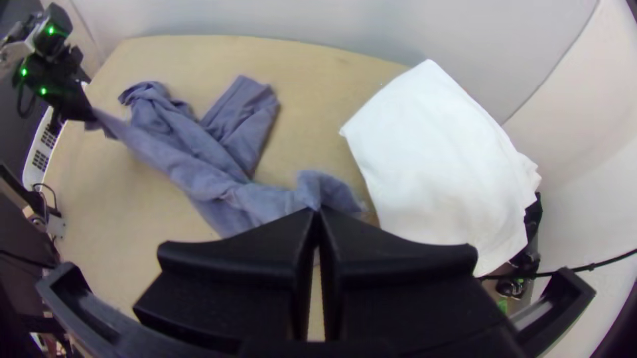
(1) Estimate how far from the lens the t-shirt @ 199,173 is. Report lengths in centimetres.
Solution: 31.5 centimetres or so.
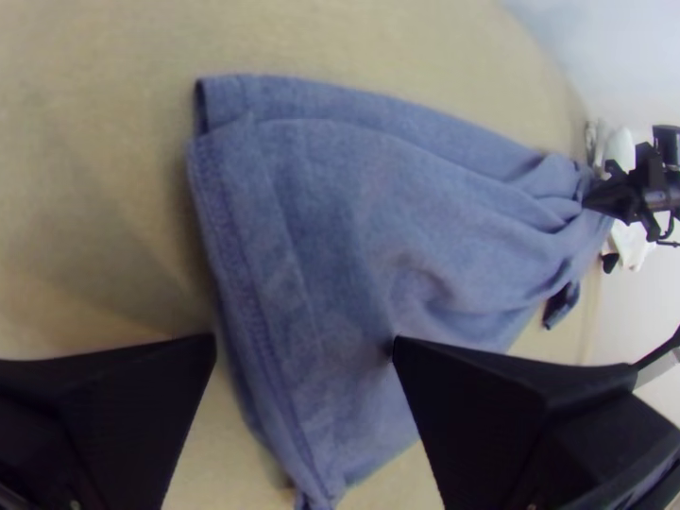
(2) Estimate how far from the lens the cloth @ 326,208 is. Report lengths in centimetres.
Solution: 11.0 centimetres or so.
